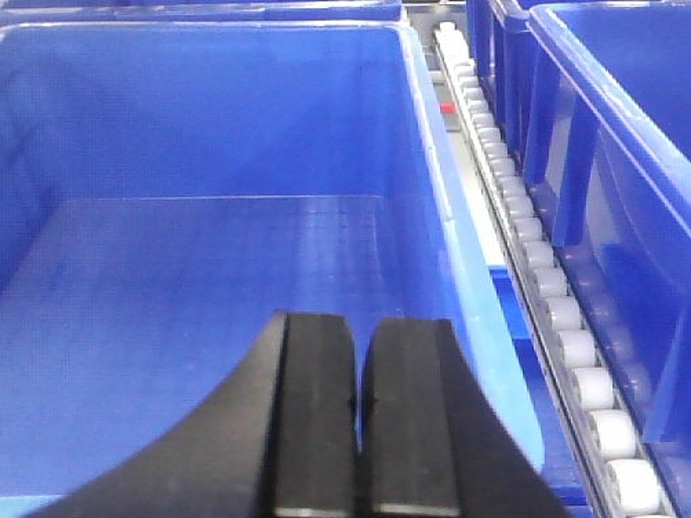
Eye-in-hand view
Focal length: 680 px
A string stretched from pixel (450, 291) to pixel (11, 485) would measure 27.0 cm.
Pixel (385, 378) sits 10.2 cm from the camera.
The image puts pixel (450, 291) at a depth of 29.1 cm.
The 3D distance between pixel (385, 378) and pixel (101, 115) comes to 51.9 cm.
Taking depth into account, pixel (275, 160) and pixel (298, 448) are 51.3 cm apart.
Between pixel (101, 115) and pixel (11, 485), the lens is nearest to pixel (11, 485).
